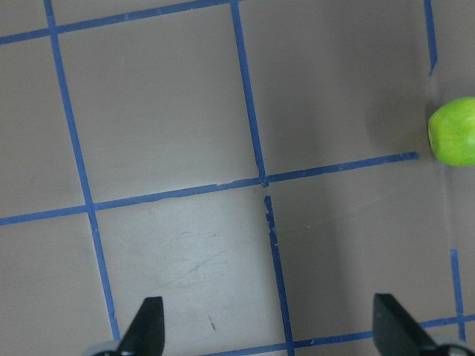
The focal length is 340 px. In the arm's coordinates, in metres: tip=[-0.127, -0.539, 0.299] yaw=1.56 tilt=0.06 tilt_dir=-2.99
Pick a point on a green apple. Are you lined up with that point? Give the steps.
Green apple: at (453, 122)
Going straight down, the gripper lands at: (253, 210)
Gap right in the image ≈ 0.234 m
Gap up in the image ≈ 0.106 m
Image right, in the arm's axes = (cos(yaw), sin(yaw)) = (cos(1.56), sin(1.56)) = (0.011, 1.000)
Image up, in the arm's axes = (-sin(yaw), cos(yaw)) = (-1.000, 0.011)
Move = gap right * image right + gap up * image up = 0.234 * (0.011, 1.000) + 0.106 * (-1.000, 0.011) = (-0.103, 0.235) m
Goal = tip + move = (-0.127, -0.539) + (-0.103, 0.235) = (-0.230, -0.304) m
Length of the move = sqrt((-0.103)^2 + 0.235^2) = 0.257 m
Lined up (within 0.02 m)? 0.257 >= 0.02, so no
